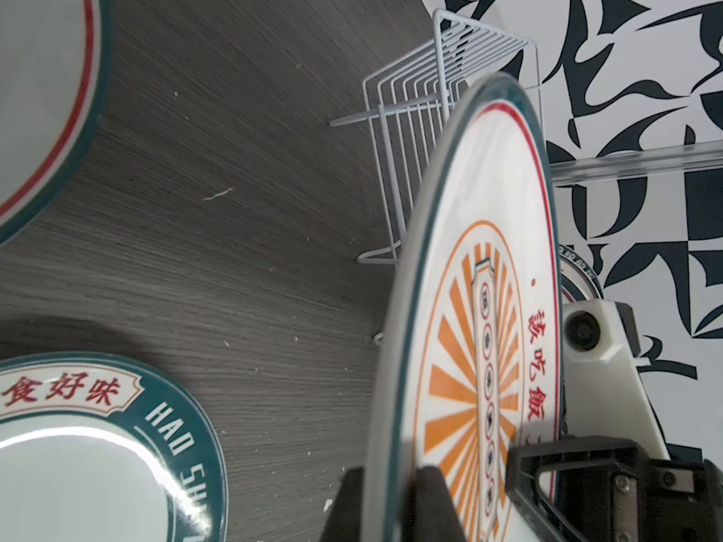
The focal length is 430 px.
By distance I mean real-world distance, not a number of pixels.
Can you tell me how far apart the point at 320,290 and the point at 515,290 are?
0.196 m

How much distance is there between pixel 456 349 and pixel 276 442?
22.0 centimetres

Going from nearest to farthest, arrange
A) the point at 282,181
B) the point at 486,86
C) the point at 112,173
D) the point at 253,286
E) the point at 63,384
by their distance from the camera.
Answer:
1. the point at 486,86
2. the point at 63,384
3. the point at 112,173
4. the point at 253,286
5. the point at 282,181

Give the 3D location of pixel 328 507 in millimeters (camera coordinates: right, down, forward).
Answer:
(-25, 176, 352)

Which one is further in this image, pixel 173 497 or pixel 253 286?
pixel 253 286

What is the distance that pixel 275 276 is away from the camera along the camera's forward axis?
304 millimetres

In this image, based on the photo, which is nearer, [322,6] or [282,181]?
[282,181]

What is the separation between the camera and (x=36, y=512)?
0.617 feet

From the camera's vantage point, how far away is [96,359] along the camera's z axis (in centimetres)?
19.3

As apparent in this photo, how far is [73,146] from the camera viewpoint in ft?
0.518

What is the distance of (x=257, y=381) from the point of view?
290 mm

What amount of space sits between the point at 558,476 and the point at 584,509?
1.6 cm

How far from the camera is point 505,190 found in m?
0.156

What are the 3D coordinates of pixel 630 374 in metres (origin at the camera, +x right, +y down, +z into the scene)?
(0.140, 0.050, 0.219)

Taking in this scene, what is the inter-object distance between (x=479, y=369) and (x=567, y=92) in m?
0.689

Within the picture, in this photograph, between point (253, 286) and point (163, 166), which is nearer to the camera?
point (163, 166)

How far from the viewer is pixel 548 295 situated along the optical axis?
206 mm

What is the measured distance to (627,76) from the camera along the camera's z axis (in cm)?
62.5

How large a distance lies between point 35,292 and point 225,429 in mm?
126

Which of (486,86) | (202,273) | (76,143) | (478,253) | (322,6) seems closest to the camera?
(486,86)

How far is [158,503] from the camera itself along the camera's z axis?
0.227 metres

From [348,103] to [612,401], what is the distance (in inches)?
11.61

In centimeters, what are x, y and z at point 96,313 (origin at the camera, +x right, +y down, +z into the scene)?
(-12.4, 1.8, 21.0)
